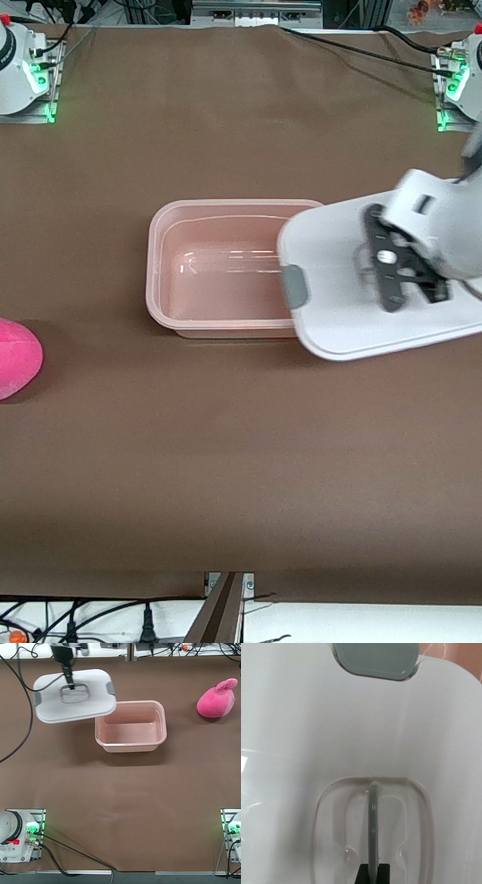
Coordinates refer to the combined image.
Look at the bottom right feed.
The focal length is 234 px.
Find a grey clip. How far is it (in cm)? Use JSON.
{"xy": [374, 658], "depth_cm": 17.9}
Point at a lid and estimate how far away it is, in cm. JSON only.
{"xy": [273, 720], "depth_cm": 16.6}
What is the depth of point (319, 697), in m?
0.174
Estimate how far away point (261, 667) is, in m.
0.155
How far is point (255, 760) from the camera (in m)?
0.166
